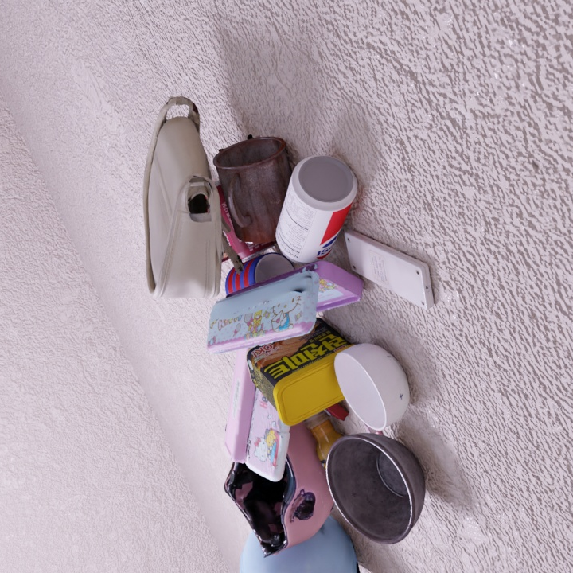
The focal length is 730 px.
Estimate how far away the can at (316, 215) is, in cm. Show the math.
Endpoints: (334, 157), (295, 262)
Physical size ≈ 12.5 cm
Apparent size = √((334 - 295)² + (262 - 157)²) = 112 px
Distance from the camera = focal length · physical size / apparent size = 730 · 12.5 / 112 = 81.5 cm
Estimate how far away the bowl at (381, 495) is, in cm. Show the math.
Endpoints: (377, 434), (377, 542)
Physical size ≈ 14.1 cm
Apparent size = 542 - 434 = 108 px
Distance from the camera = focal length · physical size / apparent size = 730 · 14.1 / 108 = 95.3 cm
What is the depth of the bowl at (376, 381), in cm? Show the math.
Endpoints: (352, 345), (392, 425)
Physical size ≈ 10.8 cm
Apparent size = √((392 - 352)² + (425 - 345)²) = 89 px
Distance from the camera = focal length · physical size / apparent size = 730 · 10.8 / 89 = 88.6 cm
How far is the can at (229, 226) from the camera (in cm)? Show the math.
Endpoints: (215, 181), (273, 246)
Physical size ≈ 12.2 cm
Apparent size = √((273 - 215)² + (246 - 181)²) = 87 px
Distance from the camera = focal length · physical size / apparent size = 730 · 12.2 / 87 = 102.4 cm
